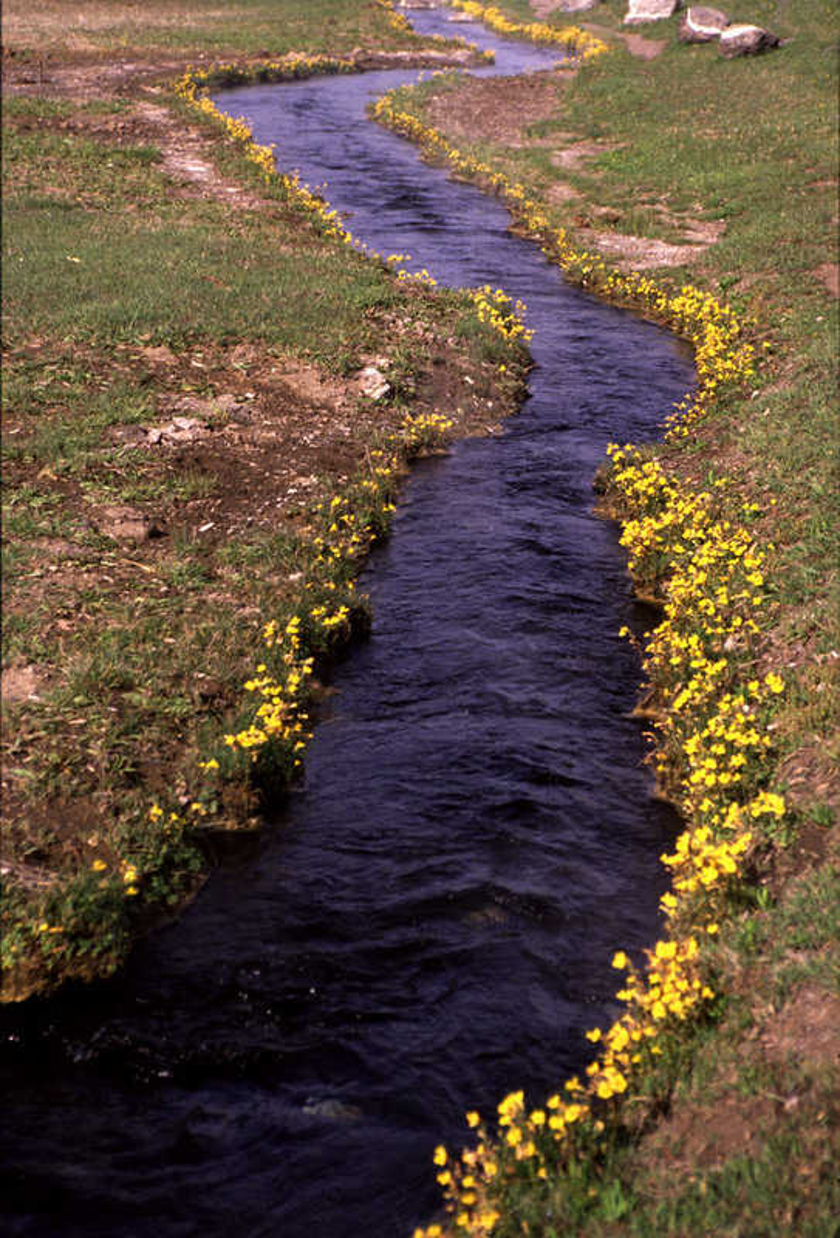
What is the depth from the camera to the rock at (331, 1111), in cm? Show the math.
Edges: (301, 1109), (362, 1114)
Actual size parallel to the image plane: about 35.9 cm
Size in the image = sqrt((362 - 301)^2 + (1114 - 1109)^2) = 61 px
Focal length: about 1120 px
Depth = focal length * actual size / size in the image = 1120 * 35.9 / 61 = 659.1 cm
